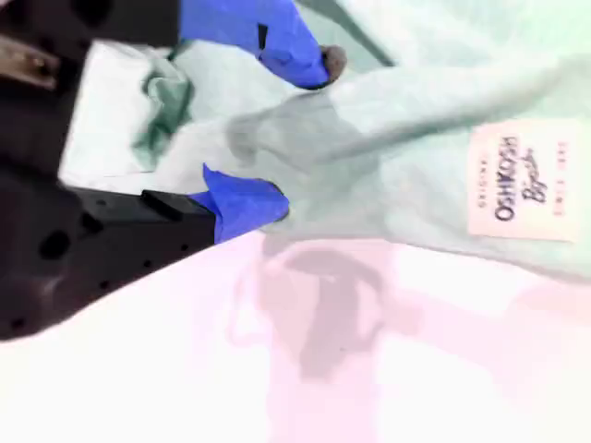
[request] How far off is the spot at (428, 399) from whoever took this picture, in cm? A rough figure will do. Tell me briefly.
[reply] The distance between the lens and the spot at (428, 399) is 13 cm.
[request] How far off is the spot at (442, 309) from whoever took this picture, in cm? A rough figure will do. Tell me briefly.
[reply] The distance between the lens and the spot at (442, 309) is 12 cm.
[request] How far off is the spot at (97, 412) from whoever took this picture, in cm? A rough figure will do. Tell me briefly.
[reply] The distance between the lens and the spot at (97, 412) is 23 cm.
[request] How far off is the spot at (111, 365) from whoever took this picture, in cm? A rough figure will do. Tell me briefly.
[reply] The distance between the lens and the spot at (111, 365) is 22 cm.
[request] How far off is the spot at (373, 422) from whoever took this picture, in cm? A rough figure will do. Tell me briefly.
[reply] The distance between the lens and the spot at (373, 422) is 14 cm.
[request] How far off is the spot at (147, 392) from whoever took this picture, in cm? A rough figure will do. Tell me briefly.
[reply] The distance between the lens and the spot at (147, 392) is 21 cm.
